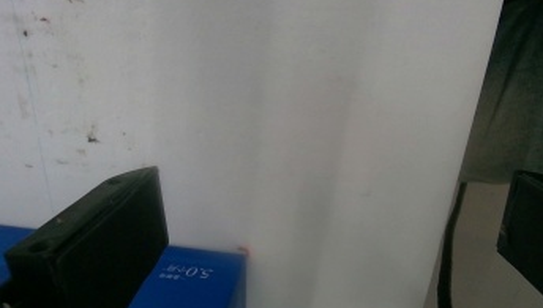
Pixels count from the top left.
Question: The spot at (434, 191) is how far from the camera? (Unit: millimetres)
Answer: Approx. 227 mm.

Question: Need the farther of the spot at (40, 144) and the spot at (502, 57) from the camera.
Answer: The spot at (502, 57).

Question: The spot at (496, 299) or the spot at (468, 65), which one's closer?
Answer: The spot at (468, 65).

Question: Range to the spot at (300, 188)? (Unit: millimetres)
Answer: Approx. 239 mm.

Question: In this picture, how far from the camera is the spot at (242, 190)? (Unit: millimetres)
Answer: Approx. 246 mm.

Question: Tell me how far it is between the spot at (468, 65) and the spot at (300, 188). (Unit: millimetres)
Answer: Approx. 132 mm.

